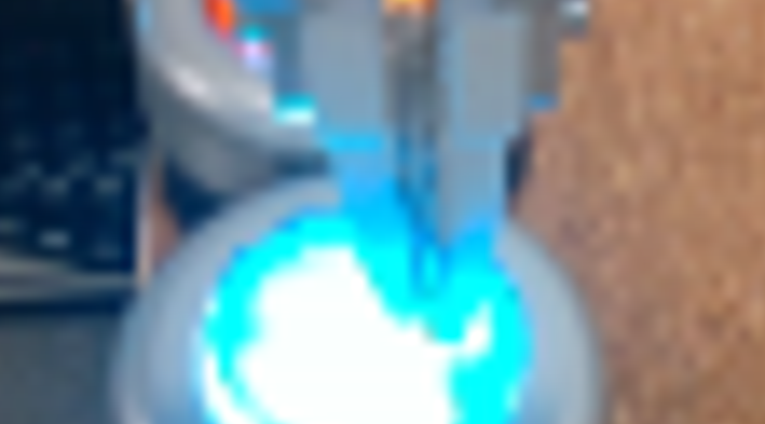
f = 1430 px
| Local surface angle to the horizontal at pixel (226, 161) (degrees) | 89 deg |
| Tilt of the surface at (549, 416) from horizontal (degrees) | 13 deg |
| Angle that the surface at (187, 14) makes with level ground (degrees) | 17 deg |
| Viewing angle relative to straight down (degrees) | 41 deg |
